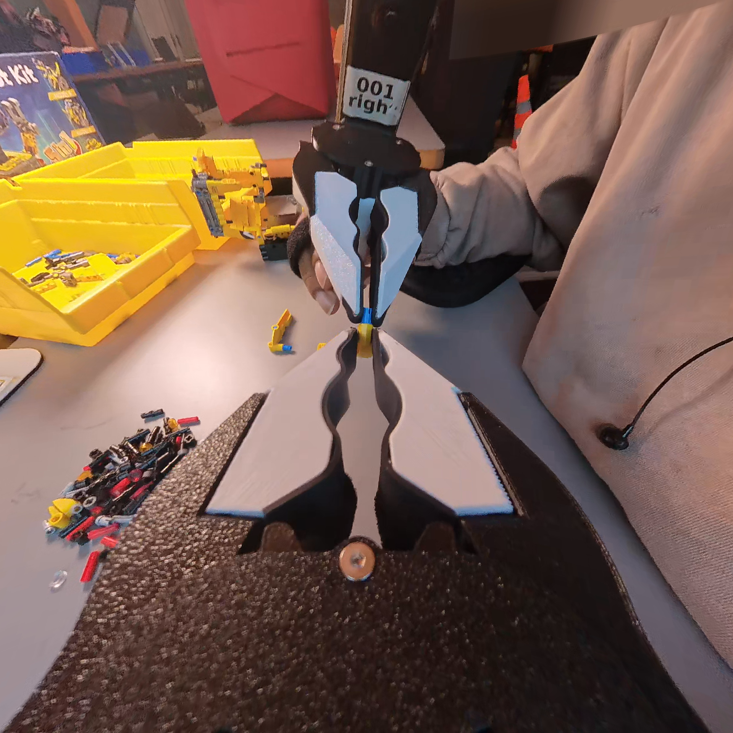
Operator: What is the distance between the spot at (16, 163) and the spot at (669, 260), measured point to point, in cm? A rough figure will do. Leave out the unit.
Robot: 77
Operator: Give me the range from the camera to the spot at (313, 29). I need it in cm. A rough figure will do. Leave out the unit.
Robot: 73
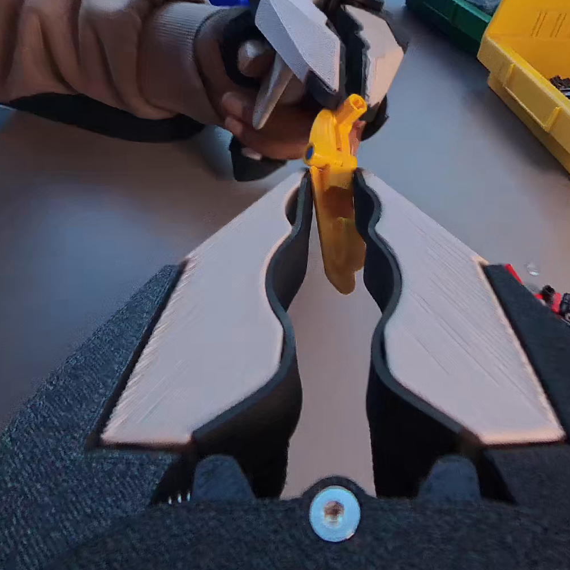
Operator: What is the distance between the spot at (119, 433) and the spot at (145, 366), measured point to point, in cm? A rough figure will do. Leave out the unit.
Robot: 1
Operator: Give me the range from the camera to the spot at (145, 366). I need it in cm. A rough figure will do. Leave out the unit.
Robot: 8
